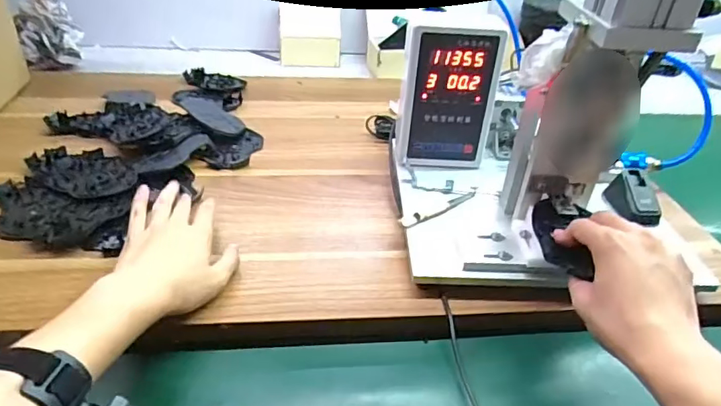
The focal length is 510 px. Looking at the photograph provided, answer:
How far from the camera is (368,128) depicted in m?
0.762

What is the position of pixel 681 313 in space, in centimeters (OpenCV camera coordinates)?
(22.3, 7.6, 35.5)

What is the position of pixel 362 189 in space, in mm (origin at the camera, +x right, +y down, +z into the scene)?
(2, -17, 648)

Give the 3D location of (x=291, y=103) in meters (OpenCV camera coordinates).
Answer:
(-0.121, -0.173, 0.882)

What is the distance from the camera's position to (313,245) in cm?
54.9

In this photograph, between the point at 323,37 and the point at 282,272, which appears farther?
the point at 323,37

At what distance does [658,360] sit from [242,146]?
55.0cm

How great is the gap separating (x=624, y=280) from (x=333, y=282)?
0.844ft

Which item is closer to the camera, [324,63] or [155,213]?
[155,213]

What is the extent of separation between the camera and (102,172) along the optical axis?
61.7 centimetres

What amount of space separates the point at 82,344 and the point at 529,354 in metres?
0.399

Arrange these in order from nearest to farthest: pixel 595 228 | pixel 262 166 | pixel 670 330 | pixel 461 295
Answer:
pixel 670 330 < pixel 595 228 < pixel 461 295 < pixel 262 166

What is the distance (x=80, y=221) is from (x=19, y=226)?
0.072 m

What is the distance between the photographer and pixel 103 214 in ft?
1.814

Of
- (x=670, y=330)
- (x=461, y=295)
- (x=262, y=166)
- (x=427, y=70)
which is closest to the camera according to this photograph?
(x=670, y=330)

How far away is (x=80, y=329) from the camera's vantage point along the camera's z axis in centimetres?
33.8

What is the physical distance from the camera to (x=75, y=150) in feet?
2.164

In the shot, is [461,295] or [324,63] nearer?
[461,295]

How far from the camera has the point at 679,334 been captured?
344 mm

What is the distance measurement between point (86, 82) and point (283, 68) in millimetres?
373

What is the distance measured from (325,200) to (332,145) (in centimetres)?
14.6

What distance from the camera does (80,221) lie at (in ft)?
1.757

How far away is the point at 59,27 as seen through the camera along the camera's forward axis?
0.950 metres
